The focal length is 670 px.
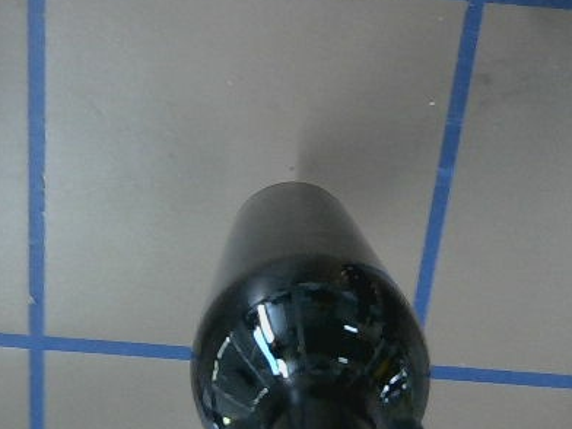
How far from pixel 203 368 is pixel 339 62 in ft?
0.788

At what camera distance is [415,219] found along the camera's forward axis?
0.417 m

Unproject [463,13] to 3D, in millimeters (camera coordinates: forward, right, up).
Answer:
(379, 100, 113)

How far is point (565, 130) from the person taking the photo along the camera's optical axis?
0.401 m

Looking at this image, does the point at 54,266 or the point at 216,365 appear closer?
the point at 216,365

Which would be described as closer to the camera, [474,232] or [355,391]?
[355,391]

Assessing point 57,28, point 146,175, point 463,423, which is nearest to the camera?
point 57,28

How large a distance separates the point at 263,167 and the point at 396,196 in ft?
0.272

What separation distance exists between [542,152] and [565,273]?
0.082 m

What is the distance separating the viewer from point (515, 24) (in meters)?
0.382

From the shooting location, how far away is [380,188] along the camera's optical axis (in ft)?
1.346

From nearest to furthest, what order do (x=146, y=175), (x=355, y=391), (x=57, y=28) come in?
(x=355, y=391)
(x=57, y=28)
(x=146, y=175)

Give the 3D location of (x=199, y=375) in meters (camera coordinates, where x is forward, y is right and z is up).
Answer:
(0.194, -0.025, -0.046)

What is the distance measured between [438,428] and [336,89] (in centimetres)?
24.1

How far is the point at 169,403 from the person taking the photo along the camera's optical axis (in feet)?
1.488

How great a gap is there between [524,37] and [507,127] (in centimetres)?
5.2

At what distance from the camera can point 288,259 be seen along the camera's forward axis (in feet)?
0.681

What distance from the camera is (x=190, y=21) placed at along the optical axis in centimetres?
37.8

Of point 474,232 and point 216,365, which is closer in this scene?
point 216,365

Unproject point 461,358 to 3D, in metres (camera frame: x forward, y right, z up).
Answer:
(0.446, 0.116, -0.095)

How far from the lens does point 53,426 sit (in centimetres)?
45.7

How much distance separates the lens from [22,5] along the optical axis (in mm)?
374

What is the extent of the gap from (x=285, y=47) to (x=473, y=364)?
0.239 metres
